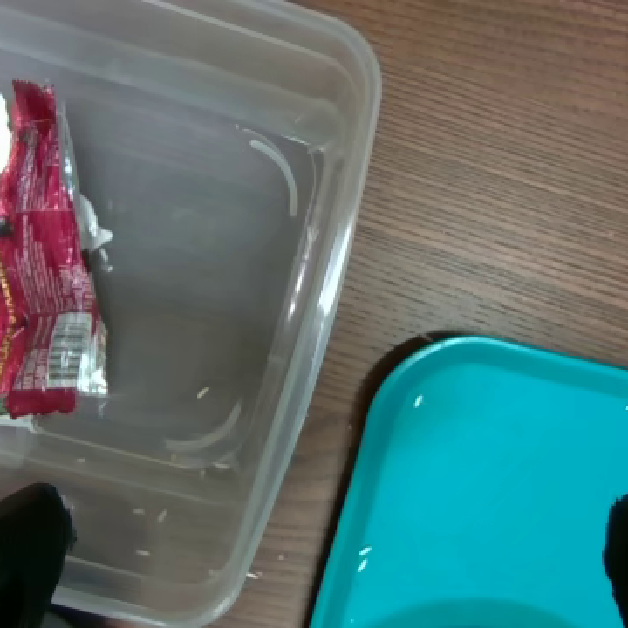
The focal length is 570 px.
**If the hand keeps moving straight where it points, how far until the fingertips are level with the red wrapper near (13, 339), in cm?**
12.6

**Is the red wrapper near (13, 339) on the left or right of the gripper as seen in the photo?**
left

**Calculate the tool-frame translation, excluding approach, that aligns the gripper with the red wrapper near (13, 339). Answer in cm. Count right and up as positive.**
(-12.9, -3.5)

